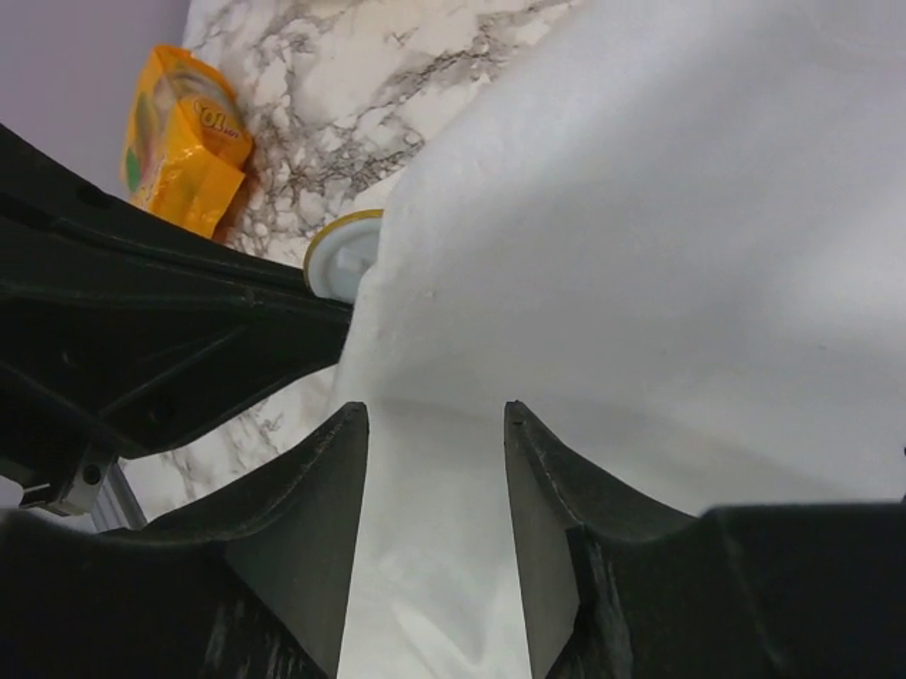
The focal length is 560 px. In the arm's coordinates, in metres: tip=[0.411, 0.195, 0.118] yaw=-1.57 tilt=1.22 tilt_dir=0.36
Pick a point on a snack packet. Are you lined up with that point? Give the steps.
Snack packet: at (187, 149)
Where the gripper would land, going straight down: (617, 426)
Offset right in the picture ~ -0.312 m
Offset up in the picture ~ 0.225 m
Picture right, in the arm's axes = (cos(yaw), sin(yaw)) = (cos(-1.57), sin(-1.57)) = (0.001, -1.000)
Picture up, in the arm's axes = (-sin(yaw), cos(yaw)) = (1.000, 0.001)
Move = offset right * picture right + offset up * picture up = -0.312 * (0.001, -1.000) + 0.225 * (1.000, 0.001) = (0.225, 0.312) m
Target = tip + move = (0.411, 0.195) + (0.225, 0.312) = (0.636, 0.507) m
Length of the move = sqrt(0.225**2 + 0.312**2) = 0.385 m
Lined up (within 0.02 m)? 0.385 >= 0.02, so no
